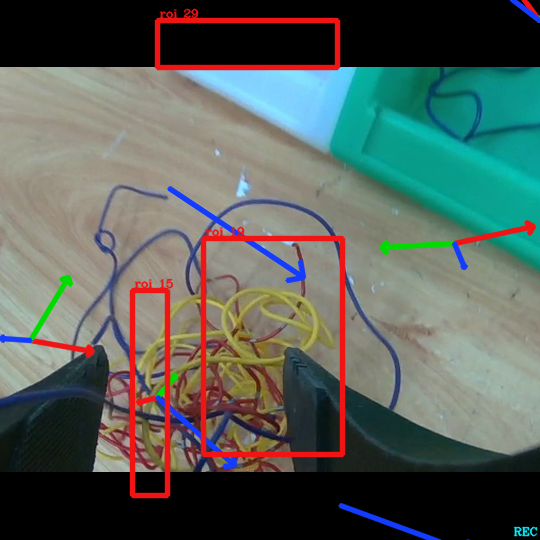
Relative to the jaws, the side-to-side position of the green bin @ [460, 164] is 0.10 metres right.
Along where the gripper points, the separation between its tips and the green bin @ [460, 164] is 0.07 metres.
